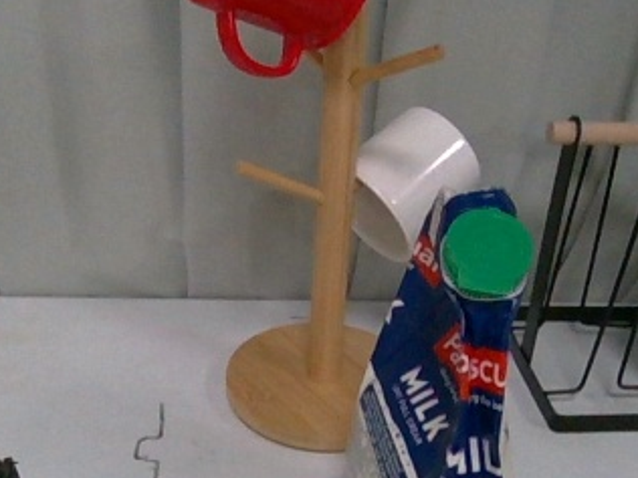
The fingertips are 26 cm off the tabletop.
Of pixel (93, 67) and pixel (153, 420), pixel (153, 420) is lower.
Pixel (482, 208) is 21 cm above the tabletop.
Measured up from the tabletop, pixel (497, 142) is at 14 cm.
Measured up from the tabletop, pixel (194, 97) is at 17 cm.
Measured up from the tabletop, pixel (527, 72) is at 19 cm.
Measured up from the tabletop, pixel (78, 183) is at 11 cm.
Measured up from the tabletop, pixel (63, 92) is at 17 cm.
